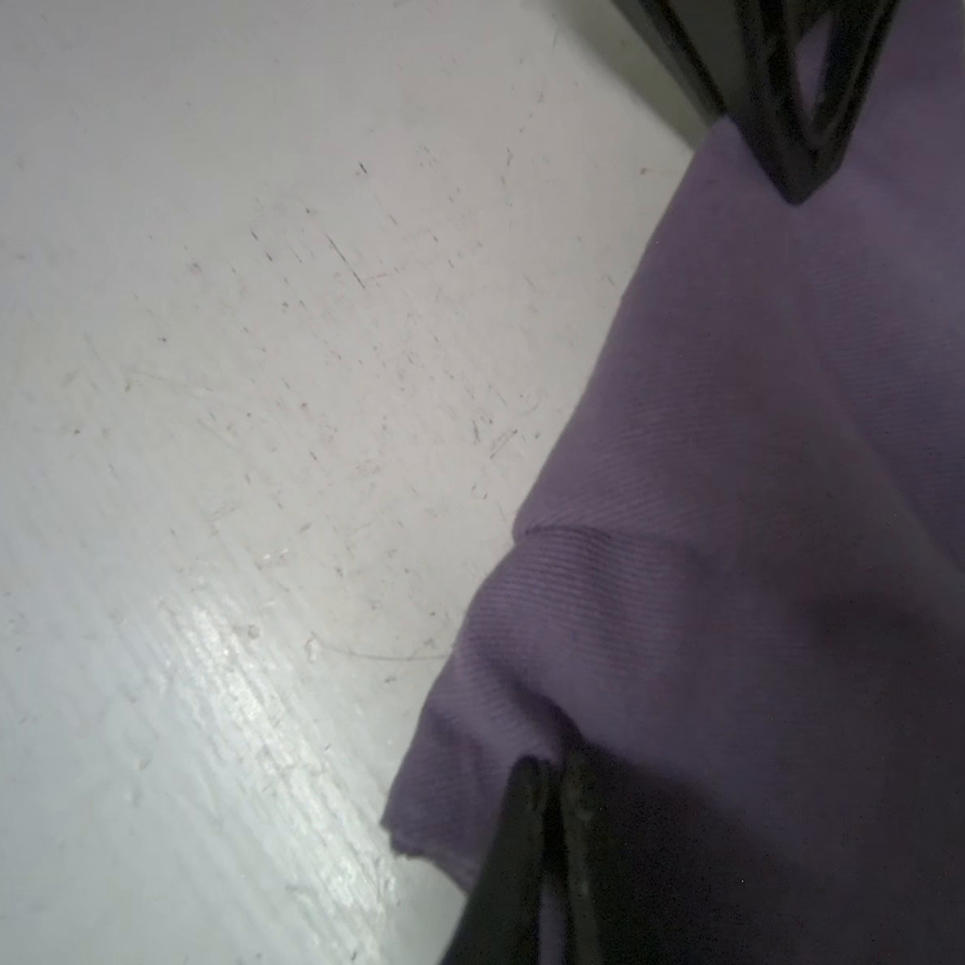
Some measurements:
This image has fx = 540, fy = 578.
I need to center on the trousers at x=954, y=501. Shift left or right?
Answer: Looks like right.
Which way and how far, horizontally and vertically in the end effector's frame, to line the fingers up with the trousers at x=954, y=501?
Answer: It's 0.09 metres to the right and 0.03 metres up in the gripper's frame.
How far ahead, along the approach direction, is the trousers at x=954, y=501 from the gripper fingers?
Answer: Close to 0.05 metres.
